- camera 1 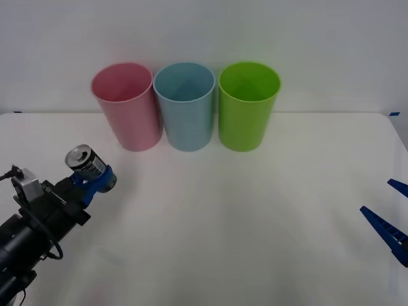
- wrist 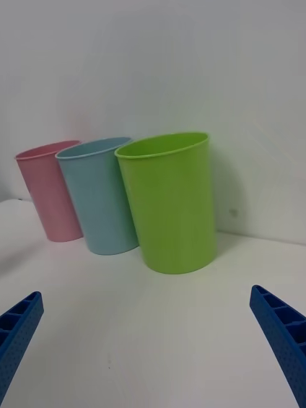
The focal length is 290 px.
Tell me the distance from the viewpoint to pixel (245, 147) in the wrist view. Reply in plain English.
The distance between the lens and pixel (245, 147) in the wrist view is 517 millimetres.
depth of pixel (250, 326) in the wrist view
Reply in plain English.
Pixel (250, 326) in the wrist view sits 377 millimetres from the camera.
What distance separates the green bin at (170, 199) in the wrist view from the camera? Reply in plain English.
The z-distance from the camera to the green bin at (170, 199) in the wrist view is 453 millimetres.
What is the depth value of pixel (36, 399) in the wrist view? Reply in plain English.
Along the camera's viewing axis, pixel (36, 399) in the wrist view is 328 millimetres out.
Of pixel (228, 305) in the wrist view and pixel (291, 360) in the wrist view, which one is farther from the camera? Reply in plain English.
In terms of distance to the camera, between pixel (291, 360) in the wrist view and pixel (228, 305) in the wrist view the larger belongs to pixel (228, 305) in the wrist view.
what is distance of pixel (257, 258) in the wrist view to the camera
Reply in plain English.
Looking through the camera, pixel (257, 258) in the wrist view is about 512 millimetres away.
